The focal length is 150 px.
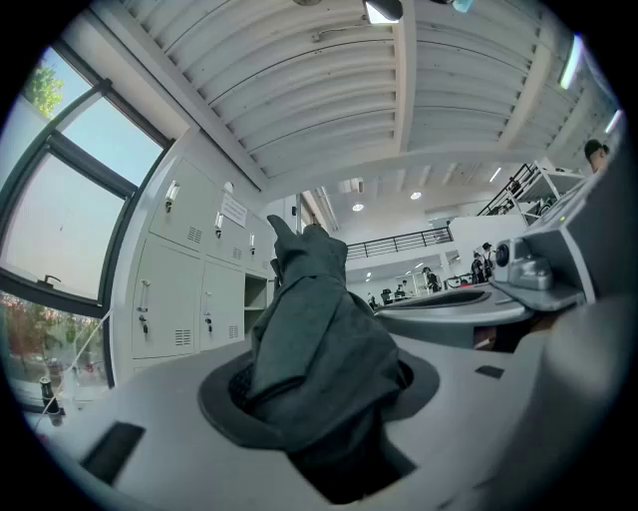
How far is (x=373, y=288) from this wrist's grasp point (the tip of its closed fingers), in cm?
693.1

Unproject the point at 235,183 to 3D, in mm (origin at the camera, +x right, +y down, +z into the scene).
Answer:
(-929, -802, 1474)

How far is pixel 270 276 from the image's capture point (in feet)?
3.714

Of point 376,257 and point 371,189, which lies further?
point 376,257

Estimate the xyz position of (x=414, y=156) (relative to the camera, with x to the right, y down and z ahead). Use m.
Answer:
(1.116, -1.149, 1.400)

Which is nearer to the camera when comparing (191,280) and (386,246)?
(191,280)

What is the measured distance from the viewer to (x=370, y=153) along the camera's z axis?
1556 millimetres

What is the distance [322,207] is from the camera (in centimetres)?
603.0

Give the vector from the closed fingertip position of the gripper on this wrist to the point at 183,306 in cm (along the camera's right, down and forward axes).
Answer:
(-54.6, 15.7, 35.5)

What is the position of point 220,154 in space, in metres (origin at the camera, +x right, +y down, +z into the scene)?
(-1.035, -1.064, 1.254)

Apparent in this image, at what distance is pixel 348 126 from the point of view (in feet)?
4.436

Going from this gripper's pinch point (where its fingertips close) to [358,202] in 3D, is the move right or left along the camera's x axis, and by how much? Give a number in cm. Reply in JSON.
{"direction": "right", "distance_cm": 171.4}

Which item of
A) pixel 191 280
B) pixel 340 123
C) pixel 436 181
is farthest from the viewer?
pixel 436 181

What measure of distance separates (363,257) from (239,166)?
234.79 inches

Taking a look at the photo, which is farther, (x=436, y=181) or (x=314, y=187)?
(x=436, y=181)

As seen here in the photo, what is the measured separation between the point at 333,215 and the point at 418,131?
5.287 meters

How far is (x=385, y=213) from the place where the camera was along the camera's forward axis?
636.4 centimetres

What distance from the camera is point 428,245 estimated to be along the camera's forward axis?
5.770 meters

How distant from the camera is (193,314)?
500 millimetres

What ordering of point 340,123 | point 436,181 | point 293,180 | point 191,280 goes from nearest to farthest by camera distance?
point 191,280, point 340,123, point 293,180, point 436,181

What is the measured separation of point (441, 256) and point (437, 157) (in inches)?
229.57

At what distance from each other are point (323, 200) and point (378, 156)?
14.192 ft

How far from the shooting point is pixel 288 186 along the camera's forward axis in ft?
6.129

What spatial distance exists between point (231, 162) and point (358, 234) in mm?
5925

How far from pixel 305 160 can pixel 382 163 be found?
958 millimetres

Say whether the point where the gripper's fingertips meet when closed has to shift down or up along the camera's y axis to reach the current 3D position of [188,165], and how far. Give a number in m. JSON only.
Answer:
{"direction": "up", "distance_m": 0.493}

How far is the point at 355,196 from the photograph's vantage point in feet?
19.009
